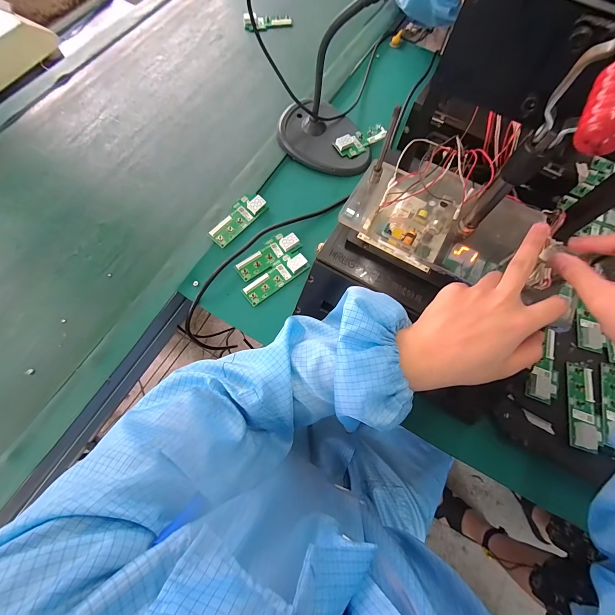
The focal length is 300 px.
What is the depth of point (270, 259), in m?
0.428
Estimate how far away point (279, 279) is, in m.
0.420
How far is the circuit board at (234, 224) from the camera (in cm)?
45.0
